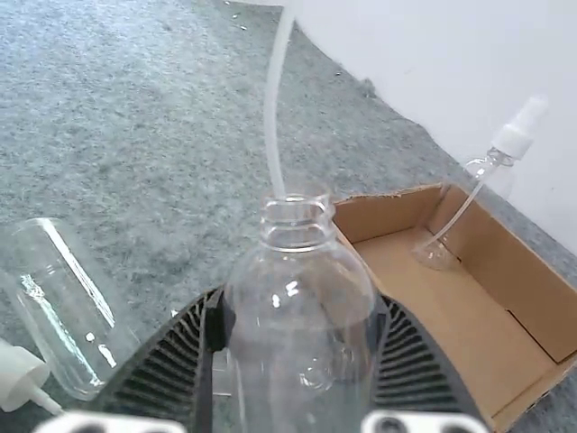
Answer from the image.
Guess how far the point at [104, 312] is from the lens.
It's 22.4 cm away.
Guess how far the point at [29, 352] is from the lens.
It's 19.6 cm away.
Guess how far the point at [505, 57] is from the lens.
It's 43.7 cm away.
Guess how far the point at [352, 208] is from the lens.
It's 29.6 cm away.
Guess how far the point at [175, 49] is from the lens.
It's 47.9 cm away.
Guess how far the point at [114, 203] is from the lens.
It's 28.2 cm away.
